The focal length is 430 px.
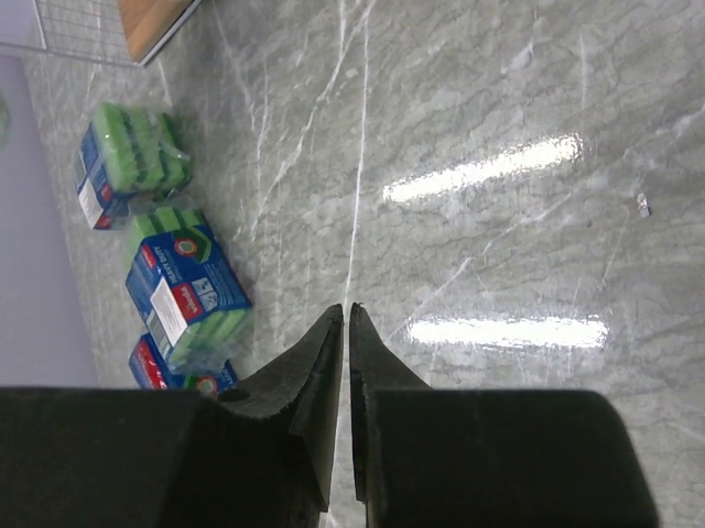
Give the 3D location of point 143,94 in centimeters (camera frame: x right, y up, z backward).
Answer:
(-22.9, 17.7, -45.2)

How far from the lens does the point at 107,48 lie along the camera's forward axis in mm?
490

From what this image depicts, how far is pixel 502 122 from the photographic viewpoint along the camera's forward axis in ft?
0.685

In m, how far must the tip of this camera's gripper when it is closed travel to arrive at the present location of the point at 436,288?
0.113

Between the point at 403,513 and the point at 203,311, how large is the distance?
0.345m

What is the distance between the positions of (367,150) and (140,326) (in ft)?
1.501

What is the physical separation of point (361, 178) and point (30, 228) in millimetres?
747

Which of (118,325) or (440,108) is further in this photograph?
(118,325)

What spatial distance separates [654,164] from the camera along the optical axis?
17.2 centimetres

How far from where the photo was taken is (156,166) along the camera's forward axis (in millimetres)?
384

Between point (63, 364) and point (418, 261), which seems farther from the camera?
point (63, 364)

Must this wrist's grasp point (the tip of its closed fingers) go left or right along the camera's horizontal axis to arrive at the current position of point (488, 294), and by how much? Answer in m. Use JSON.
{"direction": "right", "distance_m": 0.073}

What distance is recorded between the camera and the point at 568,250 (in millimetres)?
199

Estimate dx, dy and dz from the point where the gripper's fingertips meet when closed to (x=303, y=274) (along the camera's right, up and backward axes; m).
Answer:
(-0.038, 0.009, -0.180)

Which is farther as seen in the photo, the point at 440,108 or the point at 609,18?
the point at 440,108

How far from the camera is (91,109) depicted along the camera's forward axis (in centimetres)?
55.4

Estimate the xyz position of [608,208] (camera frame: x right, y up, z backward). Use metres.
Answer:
(0.107, 0.023, -0.185)

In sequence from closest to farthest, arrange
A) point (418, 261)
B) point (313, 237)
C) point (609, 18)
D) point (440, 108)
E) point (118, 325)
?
point (609, 18)
point (440, 108)
point (418, 261)
point (313, 237)
point (118, 325)

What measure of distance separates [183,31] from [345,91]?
0.683 ft

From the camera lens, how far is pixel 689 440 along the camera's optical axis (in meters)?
0.180

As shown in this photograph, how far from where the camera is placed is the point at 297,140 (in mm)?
307

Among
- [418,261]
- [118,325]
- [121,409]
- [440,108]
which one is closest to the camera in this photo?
[121,409]

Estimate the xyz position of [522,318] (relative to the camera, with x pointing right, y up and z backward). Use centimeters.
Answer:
(8.2, -2.9, -22.0)

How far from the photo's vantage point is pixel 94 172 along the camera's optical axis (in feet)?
1.320

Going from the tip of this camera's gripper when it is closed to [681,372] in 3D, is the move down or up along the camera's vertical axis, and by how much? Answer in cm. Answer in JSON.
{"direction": "down", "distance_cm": 2.8}

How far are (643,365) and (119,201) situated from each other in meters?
0.425

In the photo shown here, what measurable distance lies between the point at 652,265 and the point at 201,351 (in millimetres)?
329
